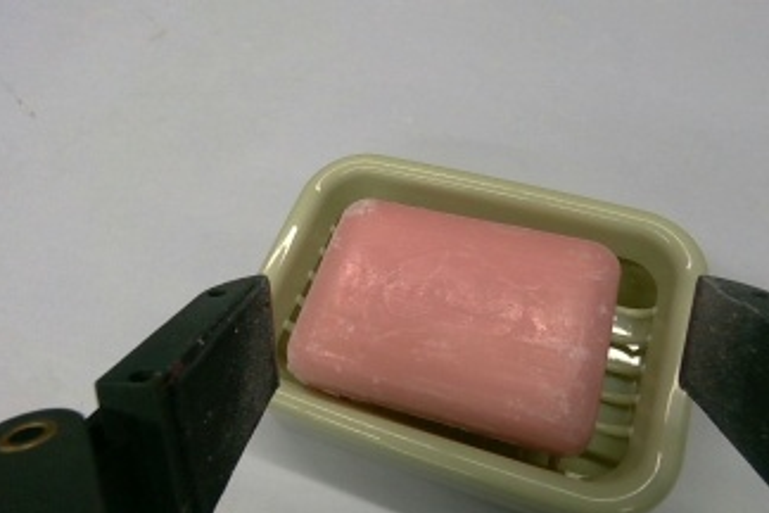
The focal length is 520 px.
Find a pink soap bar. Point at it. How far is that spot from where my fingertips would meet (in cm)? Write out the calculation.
Where the fingertips would meet: pixel (476, 314), depth ≈ 11.2 cm
Pink soap bar: pixel (464, 321), depth ≈ 12.3 cm
Forward = object depth - fingertip depth = 12.3 - 11.2 = 1.1 cm
Right of the fingertips ≈ -0.2 cm
Down from the fingertips ≈ 0.2 cm
Straight-line distance = √(forward² + right² + down²) = √(1.1² + (-0.2)² + 0.2²) = 1.1 cm
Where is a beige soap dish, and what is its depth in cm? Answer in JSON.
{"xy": [492, 473], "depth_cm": 12.0}
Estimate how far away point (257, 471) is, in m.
0.158
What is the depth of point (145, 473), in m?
0.064
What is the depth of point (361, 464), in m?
0.155
